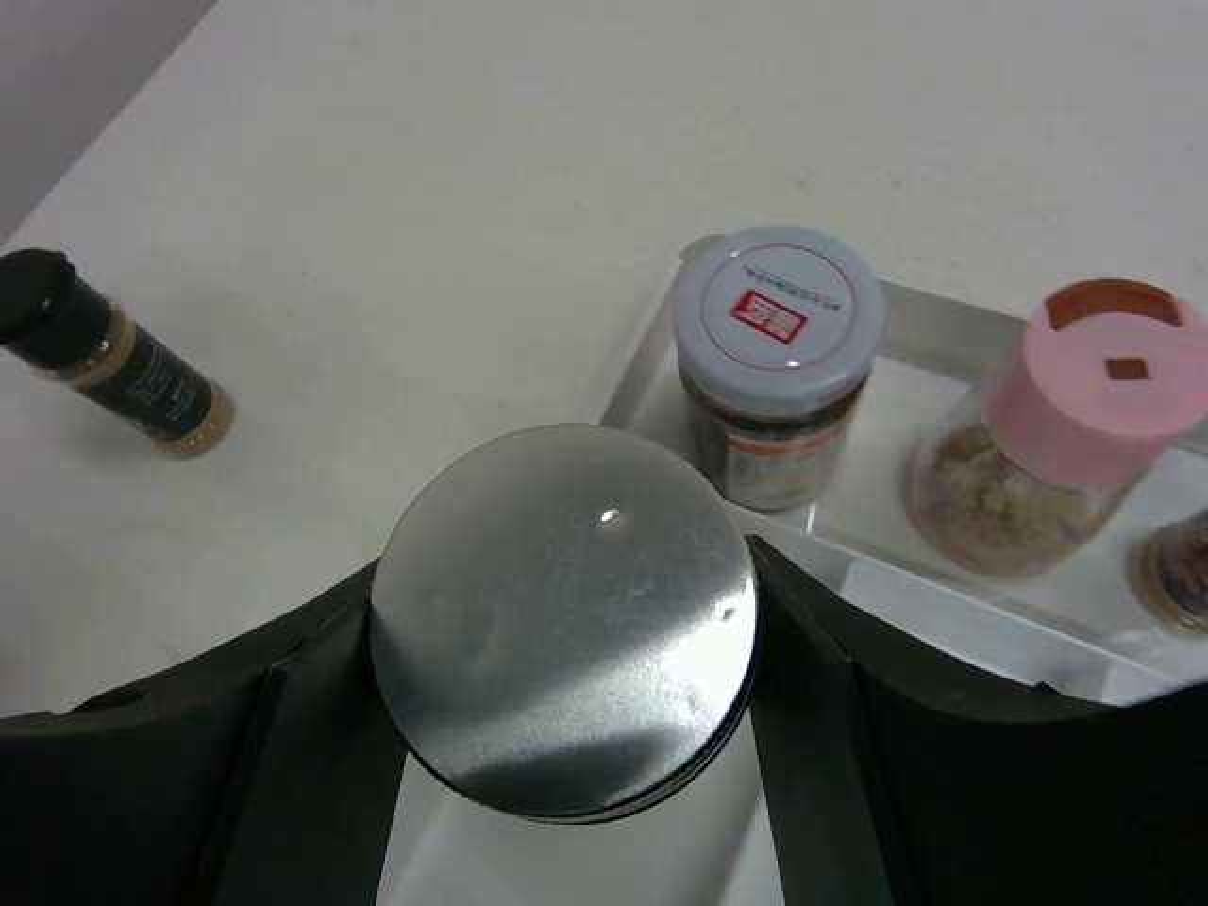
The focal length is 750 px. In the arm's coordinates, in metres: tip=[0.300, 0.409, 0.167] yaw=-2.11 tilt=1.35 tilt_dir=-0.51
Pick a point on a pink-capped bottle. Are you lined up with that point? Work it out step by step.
Pink-capped bottle: pixel (1091, 416)
Spot straight below the gripper: (582, 555)
Error right in the image ≈ 0.119 m
Error up in the image ≈ 0.039 m
Image right, in the arm's axes = (cos(yaw), sin(yaw)) = (cos(-2.11), sin(-2.11)) = (-0.513, -0.858)
Image up, in the arm's axes = (-sin(yaw), cos(yaw)) = (0.858, -0.513)
Move = error right × image right + error up × image up = 0.119 × (-0.513, -0.858) + 0.039 × (0.858, -0.513) = (-0.028, -0.122) m
Goal = tip + move = (0.300, 0.409) + (-0.028, -0.122) = (0.272, 0.287) m
Distance to move = √((-0.028)² + (-0.122)²) = 0.125 m
Lined up (within 0.02 m)? 0.125 ≥ 0.02, so no
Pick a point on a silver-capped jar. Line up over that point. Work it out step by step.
Silver-capped jar: pixel (563, 604)
Spot straight below the gripper: (582, 555)
Error right in the image ≈ 0.005 m (measured in the arm's xy plane; from this camera angle, the point appears left of the landing spot)
Error up in the image ≈ -0.022 m
Image right, in the arm's axes = (cos(yaw), sin(yaw)) = (cos(-2.11), sin(-2.11)) = (-0.513, -0.858)
Image up, in the arm's axes = (-sin(yaw), cos(yaw)) = (0.858, -0.513)
Move = error right × image right + error up × image up = 0.005 × (-0.513, -0.858) + (-0.022) × (0.858, -0.513) = (-0.021, 0.007) m
Goal = tip + move = (0.300, 0.409) + (-0.021, 0.007) = (0.279, 0.416) m
Distance to move = √((-0.021)² + 0.007²) = 0.022 m
Lined up before the move (within 0.02 m)? 0.022 ≥ 0.02, so no
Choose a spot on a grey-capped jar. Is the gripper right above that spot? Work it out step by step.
Grey-capped jar: pixel (778, 359)
Spot straight below the gripper: (582, 555)
Error right in the image ≈ 0.048 m
Error up in the image ≈ 0.070 m
Image right, in the arm's axes = (cos(yaw), sin(yaw)) = (cos(-2.11), sin(-2.11)) = (-0.513, -0.858)
Image up, in the arm's axes = (-sin(yaw), cos(yaw)) = (0.858, -0.513)
Move = error right × image right + error up × image up = 0.048 × (-0.513, -0.858) + 0.070 × (0.858, -0.513) = (0.035, -0.077) m
Goal = tip + move = (0.300, 0.409) + (0.035, -0.077) = (0.335, 0.332) m
Distance to move = √(0.035² + (-0.077)²) = 0.085 m
Lined up (within 0.02 m)? 0.085 ≥ 0.02, so no
